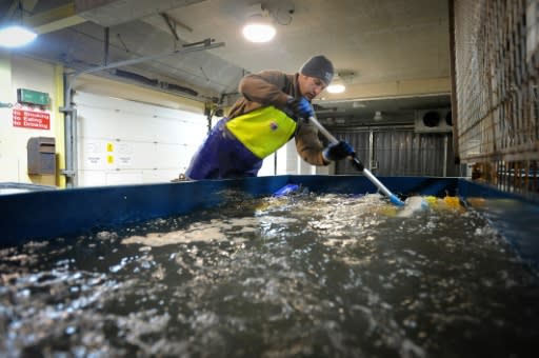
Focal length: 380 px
Q1. which of the blue glove at (338, 151) and the wall-mounted box does the camera see from farther away
A1. Looks like the wall-mounted box.

Q2. Distance, the brown jacket at (278, 98) to the wall-mounted box at (41, 156)?
A2. Just about 2.53 m.

Q3. Which of these is closer to the viewer: the man or the spot at pixel (56, 216)?
A3. Closer: the spot at pixel (56, 216)

Q4. Please report the distance between the lens and the brown jacket.
A4. Around 2.24 m.

